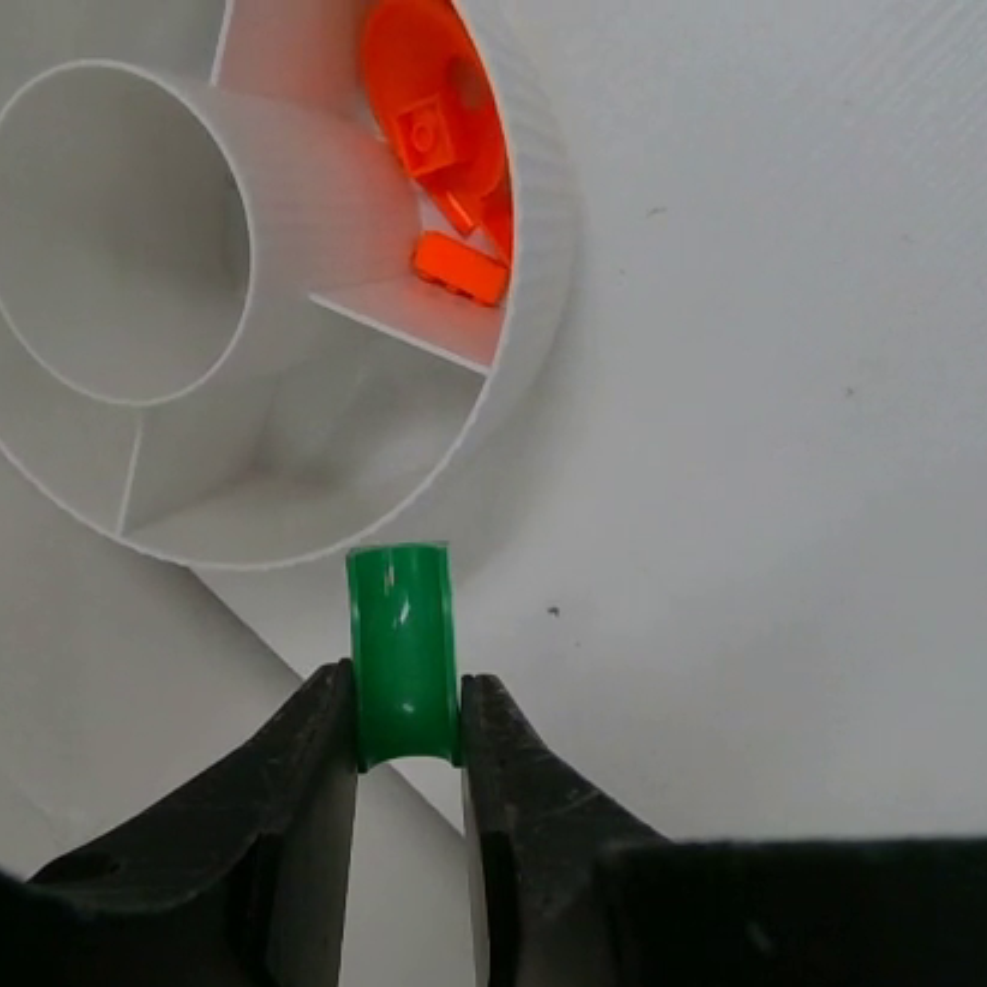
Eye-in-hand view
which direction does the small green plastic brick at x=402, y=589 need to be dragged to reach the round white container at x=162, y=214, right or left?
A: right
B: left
B
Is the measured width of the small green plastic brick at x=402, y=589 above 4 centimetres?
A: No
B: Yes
A
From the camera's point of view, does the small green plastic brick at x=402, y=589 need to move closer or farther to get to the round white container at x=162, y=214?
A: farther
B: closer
A
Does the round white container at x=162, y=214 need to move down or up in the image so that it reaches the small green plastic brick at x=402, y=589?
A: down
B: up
A
